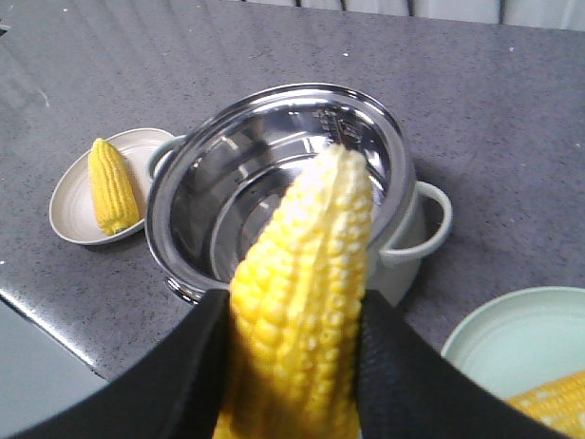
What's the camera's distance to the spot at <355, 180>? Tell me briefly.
Roughly 10 cm.
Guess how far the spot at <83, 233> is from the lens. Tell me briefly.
61 cm, roughly.
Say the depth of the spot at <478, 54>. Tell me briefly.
Roughly 59 cm.
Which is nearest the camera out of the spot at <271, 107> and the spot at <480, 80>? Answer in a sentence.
The spot at <271, 107> is closer to the camera.
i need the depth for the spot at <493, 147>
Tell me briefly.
Somewhere near 50 cm.
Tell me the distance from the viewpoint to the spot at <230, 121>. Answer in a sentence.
I'd say 47 cm.
